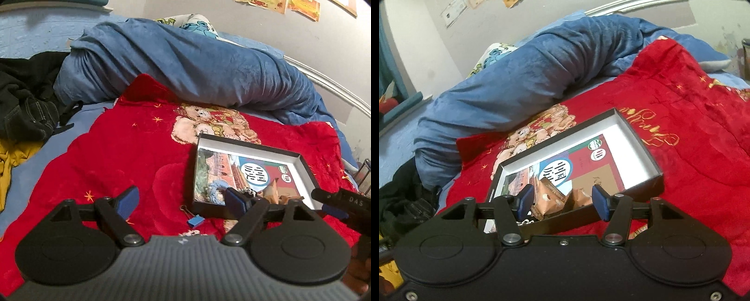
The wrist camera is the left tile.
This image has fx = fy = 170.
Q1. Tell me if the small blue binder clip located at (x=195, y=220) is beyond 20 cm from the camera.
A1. Yes.

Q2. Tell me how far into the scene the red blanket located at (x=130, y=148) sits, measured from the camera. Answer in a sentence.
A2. The depth is 39.1 cm.

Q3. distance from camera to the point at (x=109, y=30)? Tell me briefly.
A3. Around 48.1 cm.

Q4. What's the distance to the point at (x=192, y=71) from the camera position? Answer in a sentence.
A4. I'd estimate 58.0 cm.

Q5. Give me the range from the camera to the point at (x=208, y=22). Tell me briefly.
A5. Somewhere near 83.4 cm.

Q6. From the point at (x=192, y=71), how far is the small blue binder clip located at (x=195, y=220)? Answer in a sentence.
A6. They're about 50.3 cm apart.

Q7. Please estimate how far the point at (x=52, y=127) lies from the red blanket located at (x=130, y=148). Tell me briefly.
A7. Roughly 25.6 cm.

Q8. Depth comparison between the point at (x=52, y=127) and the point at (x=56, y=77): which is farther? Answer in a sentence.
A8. The point at (x=56, y=77) lies farther out.

